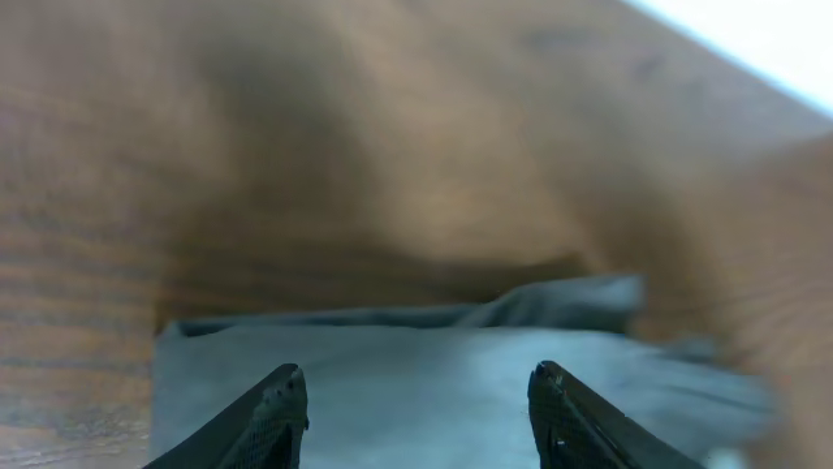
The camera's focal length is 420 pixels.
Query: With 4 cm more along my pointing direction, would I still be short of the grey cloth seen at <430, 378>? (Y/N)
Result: Y
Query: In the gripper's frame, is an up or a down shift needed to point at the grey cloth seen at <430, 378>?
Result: down
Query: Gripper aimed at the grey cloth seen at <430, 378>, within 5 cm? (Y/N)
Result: N
